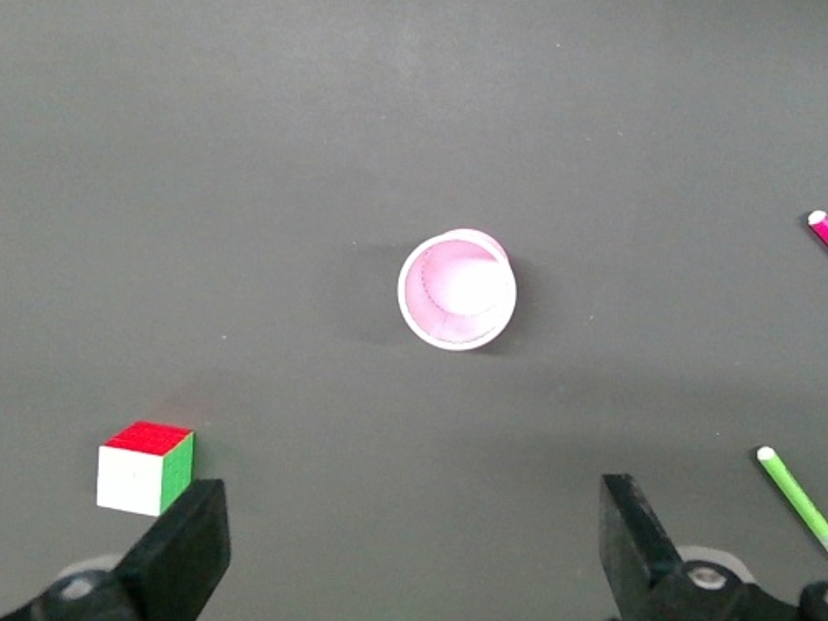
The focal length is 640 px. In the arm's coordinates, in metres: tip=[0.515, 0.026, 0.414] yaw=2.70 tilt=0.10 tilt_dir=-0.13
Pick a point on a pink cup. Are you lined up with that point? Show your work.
Pink cup: pixel (456, 290)
Where the gripper would land: (489, 293)
Error right in the picture ≈ -0.029 m
Error up in the picture ≈ 0.002 m
Picture right, in the arm's axes = (cos(yaw), sin(yaw)) = (cos(2.70), sin(2.70)) = (-0.904, 0.427)
Picture up, in the arm's axes = (-sin(yaw), cos(yaw)) = (-0.427, -0.904)
Move = error right × picture right + error up × picture up = -0.029 × (-0.904, 0.427) + 0.002 × (-0.427, -0.904) = (0.025, -0.014) m
Target = tip + move = (0.515, 0.026) + (0.025, -0.014) = (0.540, 0.012) m
Distance to move = √(0.025² + (-0.014)²) = 0.029 m
Lined up (within 0.02 m)? 0.029 ≥ 0.02, so no
